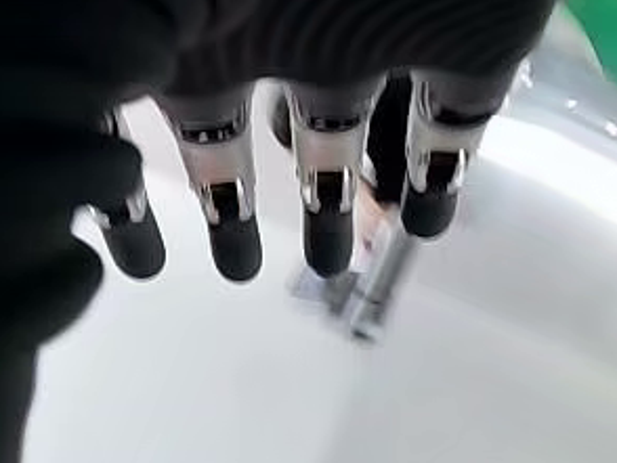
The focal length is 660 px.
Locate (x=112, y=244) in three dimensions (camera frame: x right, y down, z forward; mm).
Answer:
(-48, 3, 164)

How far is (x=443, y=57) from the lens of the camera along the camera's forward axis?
0.090 meters

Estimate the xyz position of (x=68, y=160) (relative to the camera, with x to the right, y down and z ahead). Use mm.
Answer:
(-20, -6, 58)

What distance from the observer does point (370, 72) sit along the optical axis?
89 millimetres

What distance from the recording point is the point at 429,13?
8.0 cm

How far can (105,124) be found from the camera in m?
0.064

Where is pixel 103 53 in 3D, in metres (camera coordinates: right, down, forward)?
(-0.016, -0.014, 0.057)

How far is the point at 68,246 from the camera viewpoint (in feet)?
0.204

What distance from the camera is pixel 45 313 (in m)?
0.062

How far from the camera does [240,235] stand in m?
0.177

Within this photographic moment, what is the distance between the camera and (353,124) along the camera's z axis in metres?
0.127

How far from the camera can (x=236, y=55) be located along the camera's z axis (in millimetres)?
82
